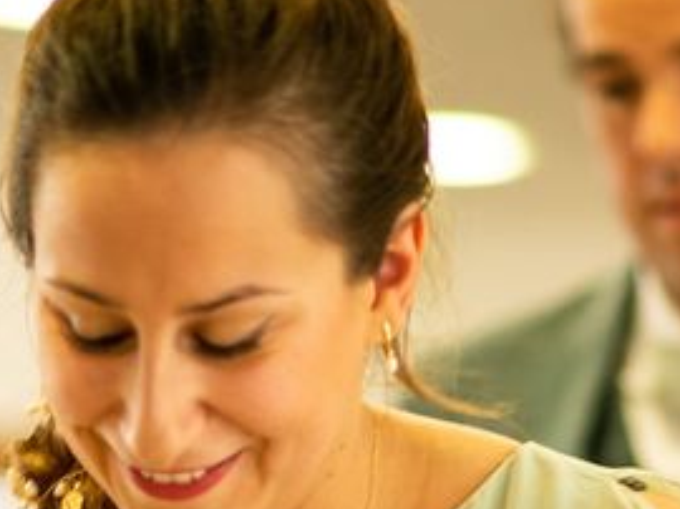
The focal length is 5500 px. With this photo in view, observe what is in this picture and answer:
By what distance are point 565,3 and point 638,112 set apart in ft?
0.88

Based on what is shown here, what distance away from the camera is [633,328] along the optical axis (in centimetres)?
607

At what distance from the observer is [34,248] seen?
3369mm

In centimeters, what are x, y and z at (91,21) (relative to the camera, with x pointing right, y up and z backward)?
(-15, 14, -333)

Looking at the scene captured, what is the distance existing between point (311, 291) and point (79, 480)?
0.51 m

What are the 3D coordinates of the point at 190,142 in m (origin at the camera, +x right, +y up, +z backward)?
(-0.09, 0.07, -3.23)

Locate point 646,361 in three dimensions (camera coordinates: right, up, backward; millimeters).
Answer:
(332, -116, -5979)

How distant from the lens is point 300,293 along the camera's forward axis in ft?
10.7

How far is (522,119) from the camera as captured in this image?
15.4 metres

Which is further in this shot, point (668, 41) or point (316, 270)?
point (668, 41)

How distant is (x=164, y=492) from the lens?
3.27 metres

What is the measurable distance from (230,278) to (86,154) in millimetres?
132

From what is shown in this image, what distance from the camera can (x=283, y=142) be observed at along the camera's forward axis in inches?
129

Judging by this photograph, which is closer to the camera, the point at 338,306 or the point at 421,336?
the point at 338,306

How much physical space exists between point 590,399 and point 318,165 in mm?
2611

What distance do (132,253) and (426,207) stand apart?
43 centimetres

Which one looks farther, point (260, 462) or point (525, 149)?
point (525, 149)

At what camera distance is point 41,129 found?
3338mm

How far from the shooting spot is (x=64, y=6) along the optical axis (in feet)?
11.1

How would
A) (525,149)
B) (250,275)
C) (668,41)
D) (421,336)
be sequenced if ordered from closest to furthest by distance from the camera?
1. (250,275)
2. (421,336)
3. (668,41)
4. (525,149)

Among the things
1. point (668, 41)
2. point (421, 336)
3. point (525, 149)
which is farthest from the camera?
point (525, 149)

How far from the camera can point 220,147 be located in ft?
10.6

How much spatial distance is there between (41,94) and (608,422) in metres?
2.63
